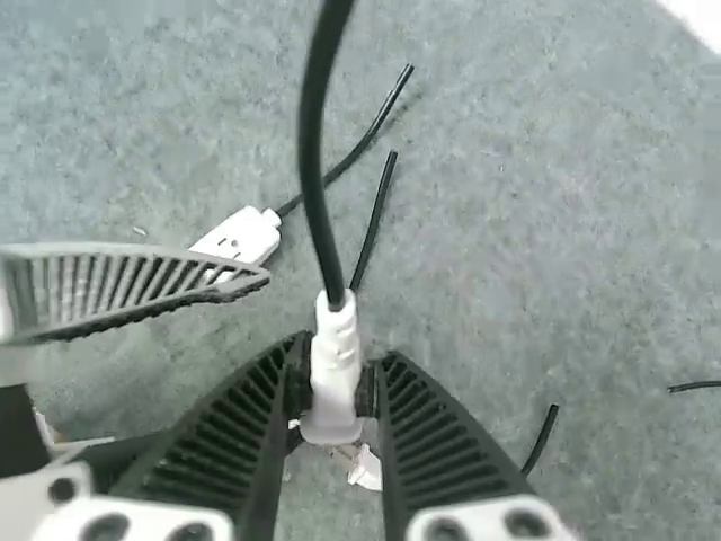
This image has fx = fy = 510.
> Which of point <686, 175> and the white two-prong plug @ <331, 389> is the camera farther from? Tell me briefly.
Point <686, 175> is the more distant one.
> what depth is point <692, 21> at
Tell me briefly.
Around 37.8 cm.
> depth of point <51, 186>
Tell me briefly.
Around 31.1 cm.
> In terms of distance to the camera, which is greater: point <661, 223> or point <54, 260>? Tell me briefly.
Point <661, 223> is further away.
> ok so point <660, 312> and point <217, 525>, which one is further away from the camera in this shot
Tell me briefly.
The more distant is point <660, 312>.
